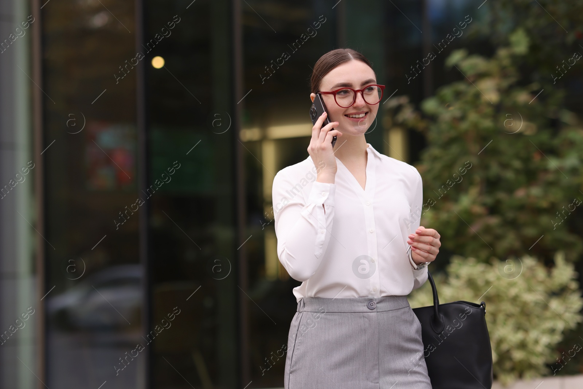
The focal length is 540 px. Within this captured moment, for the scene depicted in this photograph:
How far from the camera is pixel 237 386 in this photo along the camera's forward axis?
5164 mm

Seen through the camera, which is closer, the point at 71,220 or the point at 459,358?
the point at 459,358

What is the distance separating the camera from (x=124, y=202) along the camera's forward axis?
15.7ft

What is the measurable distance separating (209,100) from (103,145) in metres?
1.05

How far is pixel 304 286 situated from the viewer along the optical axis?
183 centimetres

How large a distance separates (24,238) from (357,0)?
13.9 feet

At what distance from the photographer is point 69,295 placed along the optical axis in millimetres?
4629

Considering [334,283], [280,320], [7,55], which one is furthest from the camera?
[280,320]

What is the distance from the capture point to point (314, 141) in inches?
69.2

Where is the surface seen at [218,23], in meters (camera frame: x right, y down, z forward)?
(-0.70, -1.64, 5.18)

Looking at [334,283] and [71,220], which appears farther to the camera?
[71,220]

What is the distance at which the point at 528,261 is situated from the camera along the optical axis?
4.57 metres

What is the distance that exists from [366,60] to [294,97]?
3.66 meters

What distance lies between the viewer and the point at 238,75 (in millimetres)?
5215

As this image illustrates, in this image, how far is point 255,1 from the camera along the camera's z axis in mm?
5297

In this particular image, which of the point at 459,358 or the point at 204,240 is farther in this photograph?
the point at 204,240

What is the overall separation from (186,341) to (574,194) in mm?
3805

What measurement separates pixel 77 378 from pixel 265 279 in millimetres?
1883

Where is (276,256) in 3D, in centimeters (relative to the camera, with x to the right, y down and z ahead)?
(-15, 60, 527)

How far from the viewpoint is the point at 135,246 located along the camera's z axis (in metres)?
4.83

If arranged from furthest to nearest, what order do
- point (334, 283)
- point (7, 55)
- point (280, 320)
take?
1. point (280, 320)
2. point (7, 55)
3. point (334, 283)

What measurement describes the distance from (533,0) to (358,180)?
4.42 m

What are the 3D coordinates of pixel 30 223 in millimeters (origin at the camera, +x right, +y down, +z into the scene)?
(-2218, 245, 4598)
